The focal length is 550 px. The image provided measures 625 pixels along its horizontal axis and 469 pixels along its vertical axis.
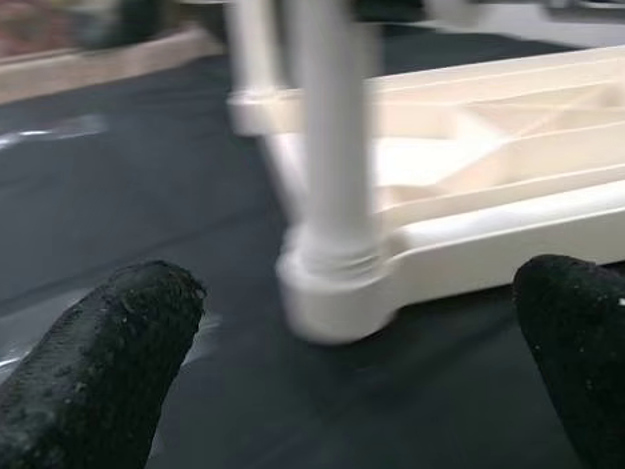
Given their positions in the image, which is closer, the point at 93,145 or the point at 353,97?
the point at 353,97

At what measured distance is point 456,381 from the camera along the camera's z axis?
0.249 meters

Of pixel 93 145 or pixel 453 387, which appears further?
pixel 93 145

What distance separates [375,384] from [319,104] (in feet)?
0.432

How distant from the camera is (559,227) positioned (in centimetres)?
26.1

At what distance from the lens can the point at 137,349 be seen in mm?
75

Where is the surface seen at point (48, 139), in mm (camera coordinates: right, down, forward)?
(-306, -110, 626)

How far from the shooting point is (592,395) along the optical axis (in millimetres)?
76

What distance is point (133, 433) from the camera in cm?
7.3

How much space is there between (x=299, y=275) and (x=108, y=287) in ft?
0.570

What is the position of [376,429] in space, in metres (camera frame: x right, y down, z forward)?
(0.027, 0.083, 0.232)

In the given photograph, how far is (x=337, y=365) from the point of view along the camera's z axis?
267 mm

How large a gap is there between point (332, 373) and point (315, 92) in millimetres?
135

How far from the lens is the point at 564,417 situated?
8.7 cm

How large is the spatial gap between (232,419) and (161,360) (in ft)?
0.576

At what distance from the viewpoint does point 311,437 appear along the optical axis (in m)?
0.232

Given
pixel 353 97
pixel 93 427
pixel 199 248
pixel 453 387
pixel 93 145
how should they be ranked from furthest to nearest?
pixel 93 145 → pixel 199 248 → pixel 453 387 → pixel 353 97 → pixel 93 427

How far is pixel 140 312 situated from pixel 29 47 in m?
1.272

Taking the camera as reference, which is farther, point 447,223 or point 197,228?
point 197,228

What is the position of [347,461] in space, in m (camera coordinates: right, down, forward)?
(0.014, 0.092, 0.220)

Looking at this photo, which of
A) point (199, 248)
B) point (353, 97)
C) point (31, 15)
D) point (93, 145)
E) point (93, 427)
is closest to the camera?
point (93, 427)

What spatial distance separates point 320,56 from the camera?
0.650 ft

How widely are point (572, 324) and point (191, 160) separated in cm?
48.4
